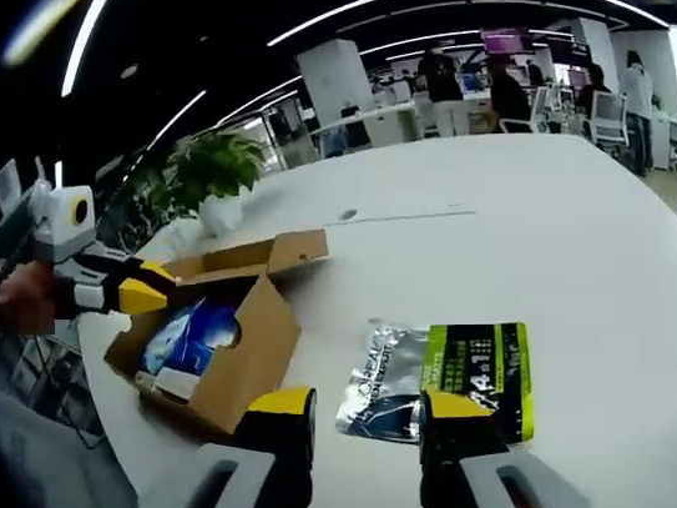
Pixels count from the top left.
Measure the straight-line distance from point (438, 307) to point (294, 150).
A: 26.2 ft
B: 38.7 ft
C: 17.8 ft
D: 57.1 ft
C: 17.8 ft
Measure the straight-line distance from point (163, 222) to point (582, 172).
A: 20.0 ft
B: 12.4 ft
A: 20.0 ft
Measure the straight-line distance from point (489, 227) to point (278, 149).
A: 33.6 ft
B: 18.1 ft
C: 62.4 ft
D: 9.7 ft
B: 18.1 ft
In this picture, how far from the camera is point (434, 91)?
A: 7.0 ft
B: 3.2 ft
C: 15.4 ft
A: 7.0 ft
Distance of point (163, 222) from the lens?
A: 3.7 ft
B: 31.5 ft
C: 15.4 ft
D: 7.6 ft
C: 15.4 ft
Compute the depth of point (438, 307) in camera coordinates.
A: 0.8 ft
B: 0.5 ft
A: 0.8 ft
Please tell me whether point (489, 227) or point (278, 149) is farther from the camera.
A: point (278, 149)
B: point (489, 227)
A: point (278, 149)
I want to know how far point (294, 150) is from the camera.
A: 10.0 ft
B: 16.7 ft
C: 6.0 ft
B: 16.7 ft
